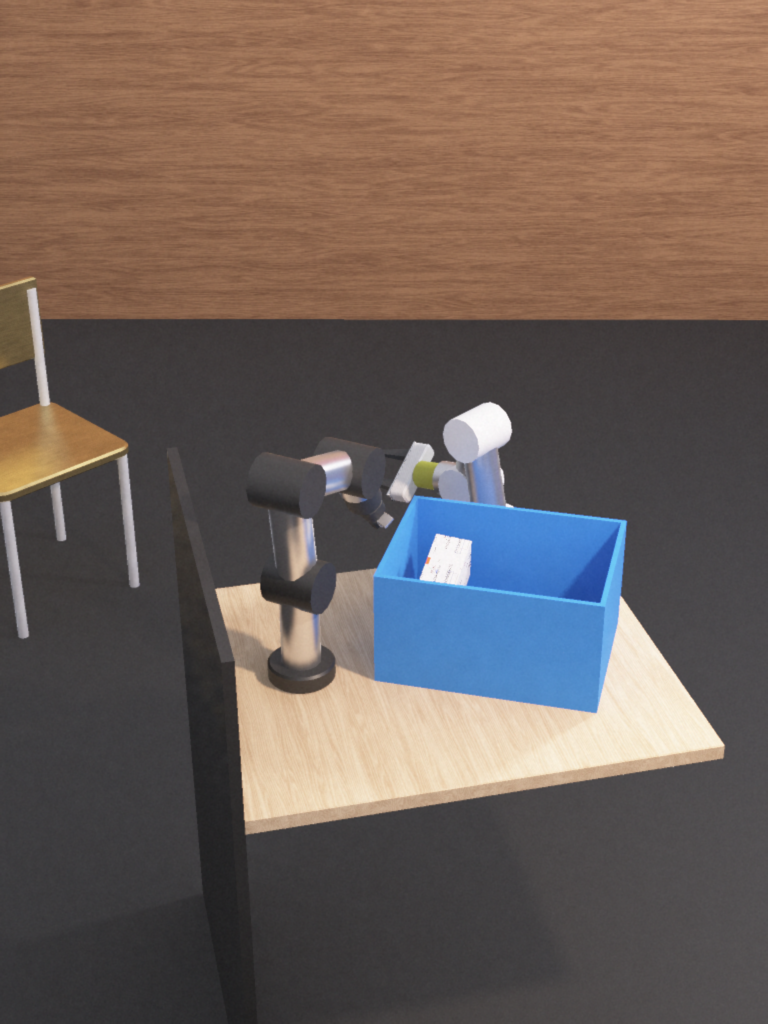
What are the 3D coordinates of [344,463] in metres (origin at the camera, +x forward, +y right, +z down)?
(2.692, -0.068, -0.084)

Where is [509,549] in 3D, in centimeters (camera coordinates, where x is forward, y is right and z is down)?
(293.7, 23.6, 7.1)

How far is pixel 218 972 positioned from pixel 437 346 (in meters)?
3.346

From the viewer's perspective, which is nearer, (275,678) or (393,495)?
(275,678)

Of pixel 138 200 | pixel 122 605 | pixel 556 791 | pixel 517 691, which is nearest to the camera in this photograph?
pixel 517 691

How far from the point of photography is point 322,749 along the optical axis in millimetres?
2625

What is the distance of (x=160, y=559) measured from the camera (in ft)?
15.461

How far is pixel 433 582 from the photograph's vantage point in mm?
2672

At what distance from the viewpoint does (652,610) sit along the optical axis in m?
4.451

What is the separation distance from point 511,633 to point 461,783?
28.3 cm

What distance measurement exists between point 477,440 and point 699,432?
2.688m

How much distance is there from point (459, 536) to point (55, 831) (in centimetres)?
133.6

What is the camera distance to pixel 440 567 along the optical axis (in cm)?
280.3

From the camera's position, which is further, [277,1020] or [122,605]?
[122,605]

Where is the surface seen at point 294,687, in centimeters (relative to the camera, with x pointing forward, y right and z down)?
(275.4, -15.8, 31.0)

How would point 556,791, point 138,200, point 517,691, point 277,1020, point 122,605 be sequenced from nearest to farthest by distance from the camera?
1. point 517,691
2. point 277,1020
3. point 556,791
4. point 122,605
5. point 138,200

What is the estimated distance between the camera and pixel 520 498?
16.521 feet

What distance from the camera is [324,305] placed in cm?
634.6

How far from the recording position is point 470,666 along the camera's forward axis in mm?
2729

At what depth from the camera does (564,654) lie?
266.8cm

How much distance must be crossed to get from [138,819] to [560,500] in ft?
6.325

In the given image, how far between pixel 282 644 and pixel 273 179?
367.6 cm

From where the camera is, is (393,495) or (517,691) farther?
(393,495)
